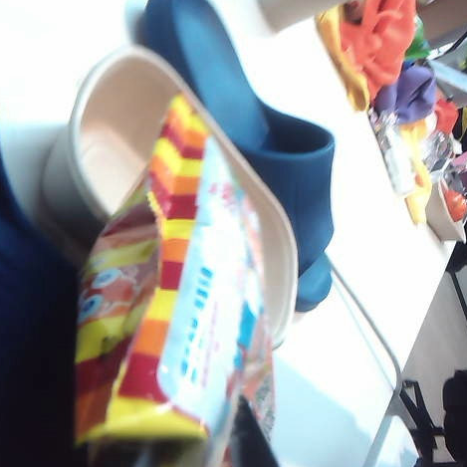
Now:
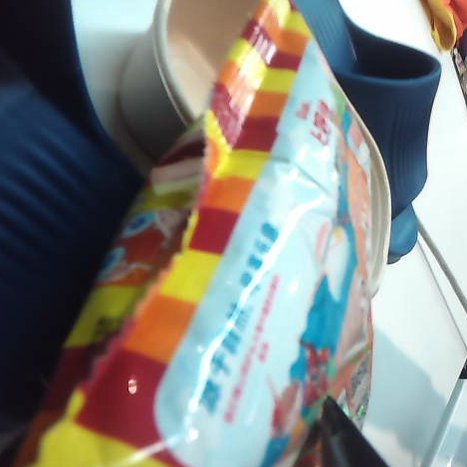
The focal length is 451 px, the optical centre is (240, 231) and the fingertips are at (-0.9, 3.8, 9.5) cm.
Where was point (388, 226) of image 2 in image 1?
[294, 278]
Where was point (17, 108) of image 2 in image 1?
out of view
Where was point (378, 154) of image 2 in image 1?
[282, 217]
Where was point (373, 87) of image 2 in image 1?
[275, 161]
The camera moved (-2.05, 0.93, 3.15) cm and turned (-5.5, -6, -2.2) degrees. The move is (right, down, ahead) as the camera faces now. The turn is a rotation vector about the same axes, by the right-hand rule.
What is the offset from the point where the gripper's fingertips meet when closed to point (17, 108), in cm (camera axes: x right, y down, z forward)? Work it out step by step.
In image 1: out of view, so can't triangulate
Depth ≈ 13.3 cm
Right of the camera = (x - centre x) * depth / focal length = (17 - 240) * 13.3 / 451 = -6.6 cm
Down from the camera = (y - centre y) * depth / focal length = (108 - 231) * 13.3 / 451 = -3.6 cm
Offset = (right, down, depth) - fingertips = (-6.6, -3.6, 13.3) - (-0.9, 3.8, 9.5) = (-5.7, -7.4, 3.8) cm
Between the fingers? no
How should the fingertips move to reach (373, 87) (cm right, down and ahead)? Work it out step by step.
In image 1: (275, 161)
Lens distortion: small
Corrected for the turn = (275, 161) rotated by (5.5, 6, 2.2) degrees = (328, 117)
Disparity in x = 328 - 373 = -45 px
Pixels from centre = 328 - 240 = 88 px
Depth = (focal length * move right - pixels from centre * move ahead) / disparity = (451 * (-2.05) - 88 * 3.15) / (-45) = (-924.55 - 277.2) / (-45) = -1201.75 / (-45) = 26.7 cm
Right of the camera = (x - centre x) * depth / focal length = (373 - 240) * 26.7 / 451 = 7.9 cm
Down from the camera = (y - centre y) * depth / focal length = (87 - 231) * 26.7 / 451 = -8.5 cm
Offset = (right, down, depth) - fingertips = (7.9, -8.5, 26.7) - (-0.9, 3.8, 9.5) = (8.8, -12.3, 17.2) cm
Between the fingers? no
